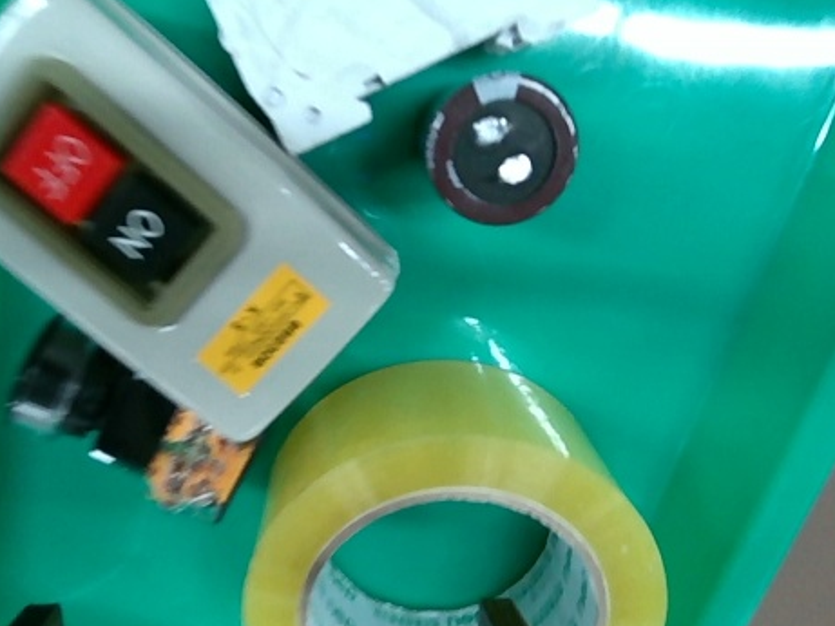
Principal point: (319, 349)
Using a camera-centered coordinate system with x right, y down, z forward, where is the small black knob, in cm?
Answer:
(3.7, -4.1, 14.1)
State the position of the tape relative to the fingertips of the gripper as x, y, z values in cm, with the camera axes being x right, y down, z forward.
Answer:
(5.7, 0.0, 6.4)
